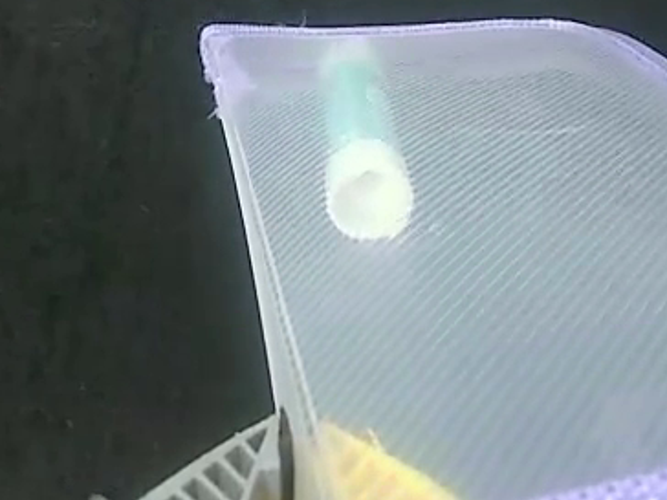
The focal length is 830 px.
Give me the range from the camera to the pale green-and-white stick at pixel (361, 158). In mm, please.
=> 249 millimeters
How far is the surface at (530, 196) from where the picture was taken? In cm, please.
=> 24.2 centimeters
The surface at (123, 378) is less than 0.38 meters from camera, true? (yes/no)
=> Yes
